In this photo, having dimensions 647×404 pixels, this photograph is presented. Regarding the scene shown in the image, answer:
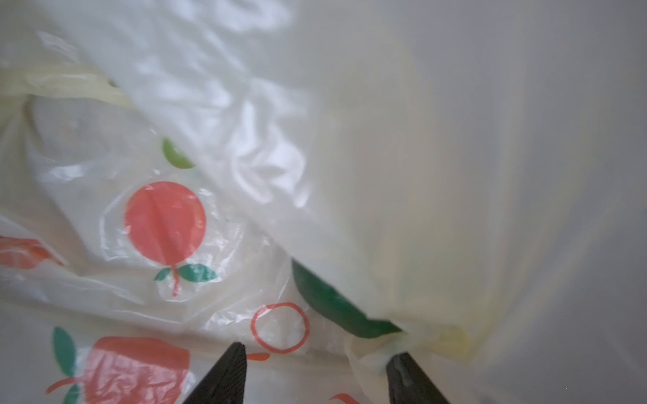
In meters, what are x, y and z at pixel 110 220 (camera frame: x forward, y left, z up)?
(0.130, 0.117, -0.010)

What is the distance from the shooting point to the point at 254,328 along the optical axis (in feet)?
0.453

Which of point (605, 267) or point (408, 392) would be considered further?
point (605, 267)

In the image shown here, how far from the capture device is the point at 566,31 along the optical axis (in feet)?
0.640

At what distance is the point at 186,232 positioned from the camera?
0.136m

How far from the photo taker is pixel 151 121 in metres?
0.135

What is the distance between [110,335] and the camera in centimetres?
12.2

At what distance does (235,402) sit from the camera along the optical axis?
79 millimetres

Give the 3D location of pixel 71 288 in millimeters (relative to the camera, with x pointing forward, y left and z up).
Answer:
(123, 133, -43)

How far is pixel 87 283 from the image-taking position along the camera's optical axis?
12.5 cm

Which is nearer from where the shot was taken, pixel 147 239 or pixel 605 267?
pixel 147 239

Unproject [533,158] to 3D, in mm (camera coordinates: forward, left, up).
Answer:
(181, -147, 28)

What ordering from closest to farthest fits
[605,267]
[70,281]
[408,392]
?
[408,392] → [70,281] → [605,267]

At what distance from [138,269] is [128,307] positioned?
0.020 metres

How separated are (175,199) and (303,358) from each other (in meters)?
0.113

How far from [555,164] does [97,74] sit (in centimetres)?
29.4

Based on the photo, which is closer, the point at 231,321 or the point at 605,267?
the point at 231,321

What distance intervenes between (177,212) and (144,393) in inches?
3.41

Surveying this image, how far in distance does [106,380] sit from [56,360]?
0.087 feet

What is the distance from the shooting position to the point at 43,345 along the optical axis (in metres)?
0.116

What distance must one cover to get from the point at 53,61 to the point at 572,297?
0.340 metres

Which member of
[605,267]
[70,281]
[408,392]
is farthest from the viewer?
[605,267]

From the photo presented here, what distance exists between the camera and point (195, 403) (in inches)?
2.39
